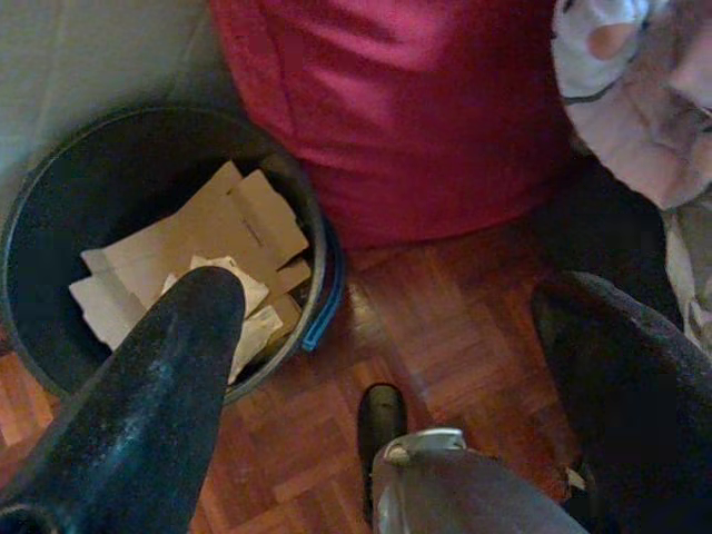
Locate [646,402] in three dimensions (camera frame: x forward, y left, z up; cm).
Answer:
(6.4, -4.3, -2.0)

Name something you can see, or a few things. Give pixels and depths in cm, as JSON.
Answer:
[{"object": "black bin", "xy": [43, 224], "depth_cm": 36.3}]

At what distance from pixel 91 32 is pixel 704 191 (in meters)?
0.409

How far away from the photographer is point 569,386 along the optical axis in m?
0.083

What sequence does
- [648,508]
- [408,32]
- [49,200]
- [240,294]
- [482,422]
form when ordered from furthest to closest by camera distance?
[482,422] > [49,200] > [408,32] > [240,294] > [648,508]

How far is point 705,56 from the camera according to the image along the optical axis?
8.40 inches

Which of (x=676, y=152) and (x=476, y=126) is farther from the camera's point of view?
(x=476, y=126)

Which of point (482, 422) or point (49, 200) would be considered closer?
point (49, 200)

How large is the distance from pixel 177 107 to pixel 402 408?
42.7 cm

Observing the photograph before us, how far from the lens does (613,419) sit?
7.0 centimetres

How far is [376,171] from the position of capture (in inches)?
14.65

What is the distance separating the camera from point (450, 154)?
0.358m

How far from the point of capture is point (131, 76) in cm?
34.7

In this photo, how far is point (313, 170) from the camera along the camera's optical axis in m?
0.374

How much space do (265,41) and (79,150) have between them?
20.3 cm

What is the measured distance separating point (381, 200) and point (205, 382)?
366 mm

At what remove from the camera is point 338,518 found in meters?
0.559

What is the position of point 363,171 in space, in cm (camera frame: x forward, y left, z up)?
(37.2, -0.8, 7.5)
